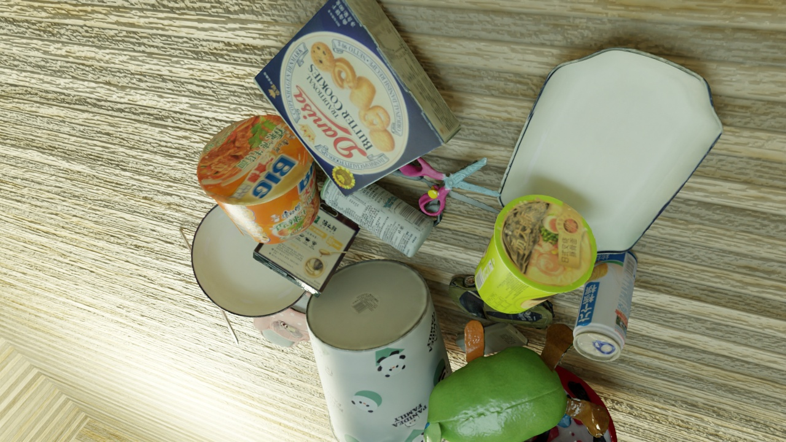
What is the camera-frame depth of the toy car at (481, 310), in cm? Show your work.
Edges: (448, 286), (553, 321)
Real span across the line of sight ≈ 15.8 cm
Span in pixels = √((553 − 448)² + (321 − 286)²) = 111 px
Focal length ≈ 560 px
Distance from the camera = focal length × real span ÷ span in pixels = 560 × 15.8 ÷ 111 = 79.7 cm
